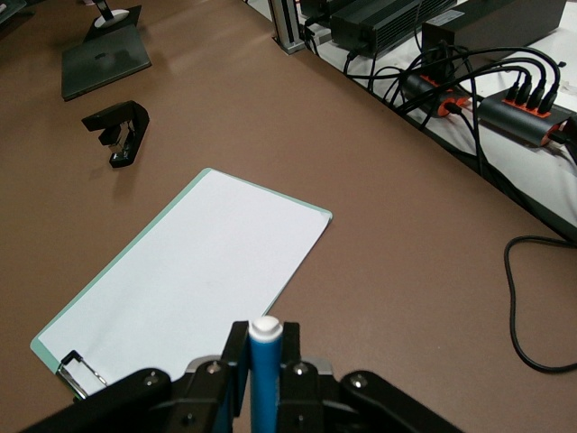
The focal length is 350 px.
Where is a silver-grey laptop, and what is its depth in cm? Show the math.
Pixel: (113, 56)
Edges: (62, 77), (142, 43)
Span in pixels = √((142 - 62)² + (77 - 43)²) = 87 px
Real span ≈ 21.2 cm
Distance from the camera = focal length · real span / span in pixels = 350 · 21.2 / 87 = 85.3 cm
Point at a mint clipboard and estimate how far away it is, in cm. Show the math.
Pixel: (211, 263)
Edges: (78, 395), (281, 194)
Span in pixels = √((281 - 78)² + (395 - 194)²) = 286 px
Real span ≈ 30.6 cm
Distance from the camera = focal length · real span / span in pixels = 350 · 30.6 / 286 = 37.4 cm
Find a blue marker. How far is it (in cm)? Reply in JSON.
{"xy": [265, 331], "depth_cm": 14.1}
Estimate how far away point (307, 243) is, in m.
0.401
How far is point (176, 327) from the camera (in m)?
0.364
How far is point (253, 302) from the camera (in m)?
0.366
